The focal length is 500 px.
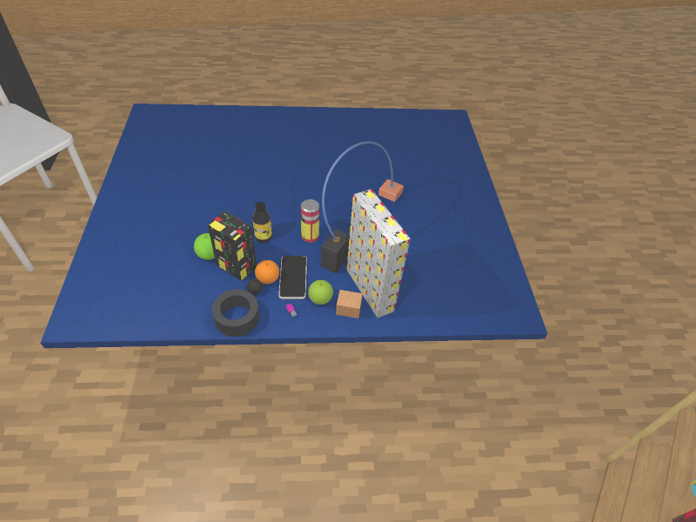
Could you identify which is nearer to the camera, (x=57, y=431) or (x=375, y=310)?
(x=375, y=310)

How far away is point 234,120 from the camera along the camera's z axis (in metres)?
1.879

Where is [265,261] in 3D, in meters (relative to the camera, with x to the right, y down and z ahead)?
(-0.225, 0.001, 1.368)

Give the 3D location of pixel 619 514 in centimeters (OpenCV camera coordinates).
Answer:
(88.6, 82.9, 163.3)

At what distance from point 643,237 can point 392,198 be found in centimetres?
158.6

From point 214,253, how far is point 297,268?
23.2 cm

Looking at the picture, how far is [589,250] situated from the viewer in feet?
7.932

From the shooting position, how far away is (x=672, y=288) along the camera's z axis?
2.291 metres

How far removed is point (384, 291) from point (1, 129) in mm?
1792

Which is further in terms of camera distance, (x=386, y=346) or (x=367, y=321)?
(x=386, y=346)

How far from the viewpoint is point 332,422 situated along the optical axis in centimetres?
179.1

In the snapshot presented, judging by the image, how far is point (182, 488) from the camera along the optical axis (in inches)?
63.76

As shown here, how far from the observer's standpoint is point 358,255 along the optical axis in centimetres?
131.7

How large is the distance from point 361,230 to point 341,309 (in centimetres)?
22.0

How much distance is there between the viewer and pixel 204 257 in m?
1.400

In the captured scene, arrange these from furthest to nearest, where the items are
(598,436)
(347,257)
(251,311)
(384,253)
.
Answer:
(598,436) > (347,257) > (251,311) > (384,253)

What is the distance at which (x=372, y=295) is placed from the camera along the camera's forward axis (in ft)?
4.325
